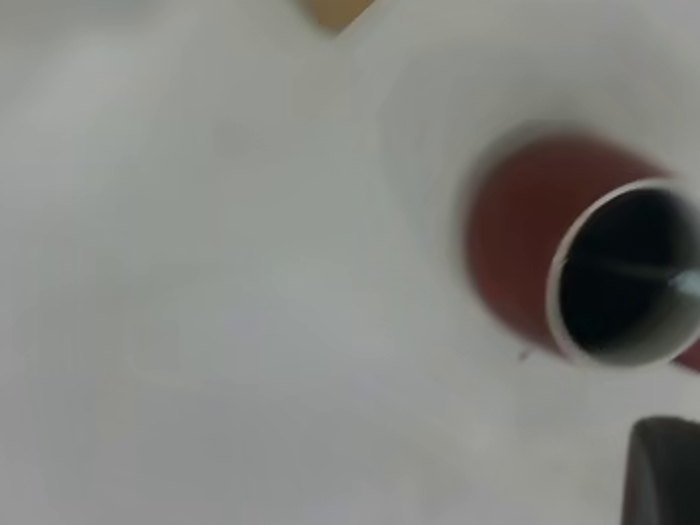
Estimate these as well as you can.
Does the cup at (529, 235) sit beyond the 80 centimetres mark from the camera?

no

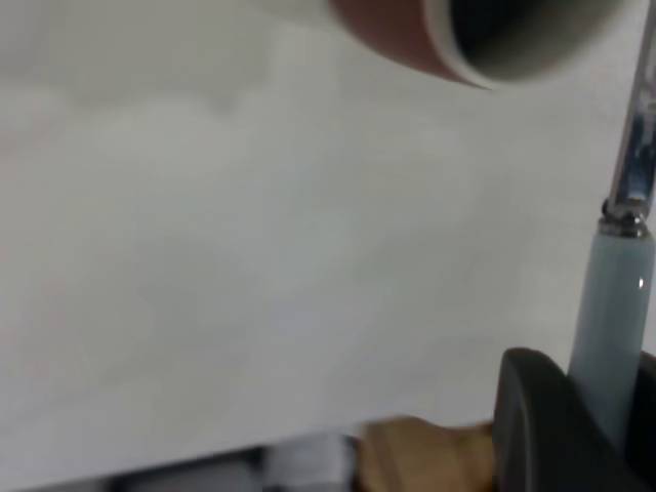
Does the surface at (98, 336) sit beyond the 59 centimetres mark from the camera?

no

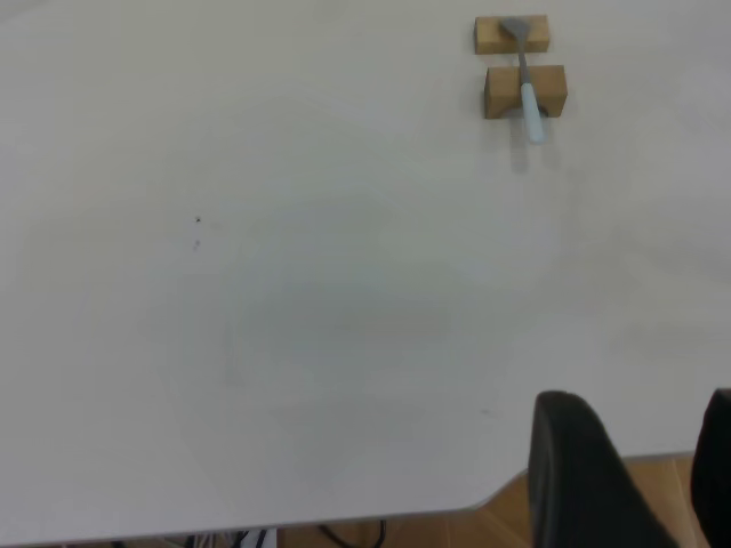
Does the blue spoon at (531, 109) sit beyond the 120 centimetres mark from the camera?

no

